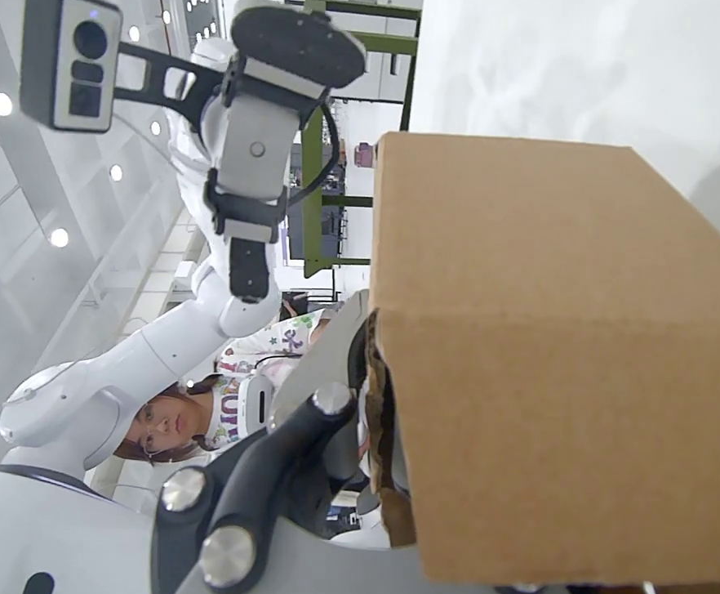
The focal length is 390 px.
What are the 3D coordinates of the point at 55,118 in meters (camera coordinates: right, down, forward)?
(-0.151, -0.088, 0.191)

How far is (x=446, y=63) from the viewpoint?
381 millimetres

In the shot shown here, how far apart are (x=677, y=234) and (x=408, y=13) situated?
1067 millimetres

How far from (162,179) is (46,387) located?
7.501m

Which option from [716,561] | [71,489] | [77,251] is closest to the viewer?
[716,561]

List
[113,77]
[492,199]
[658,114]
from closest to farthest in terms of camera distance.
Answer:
[492,199] → [658,114] → [113,77]

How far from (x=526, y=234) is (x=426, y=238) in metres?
0.021

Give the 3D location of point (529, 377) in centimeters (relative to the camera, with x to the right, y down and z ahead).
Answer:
(2.7, 1.3, 6.0)

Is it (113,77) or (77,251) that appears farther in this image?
(77,251)

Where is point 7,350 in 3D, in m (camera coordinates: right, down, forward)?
(-4.106, 0.627, 4.602)

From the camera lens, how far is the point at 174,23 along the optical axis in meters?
6.417

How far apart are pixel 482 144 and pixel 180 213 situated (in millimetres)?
7904

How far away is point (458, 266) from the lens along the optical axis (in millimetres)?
72

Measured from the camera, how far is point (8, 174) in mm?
4533

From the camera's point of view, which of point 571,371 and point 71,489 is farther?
point 71,489

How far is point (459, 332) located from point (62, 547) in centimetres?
49.1

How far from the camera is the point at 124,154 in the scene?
6.066 m

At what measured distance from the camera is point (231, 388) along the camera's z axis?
39.50 inches

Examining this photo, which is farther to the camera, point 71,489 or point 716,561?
point 71,489

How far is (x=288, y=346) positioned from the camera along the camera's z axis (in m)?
1.036

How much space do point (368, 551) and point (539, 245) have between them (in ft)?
0.207

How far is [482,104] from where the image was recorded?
303mm

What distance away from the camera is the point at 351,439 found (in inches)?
3.26
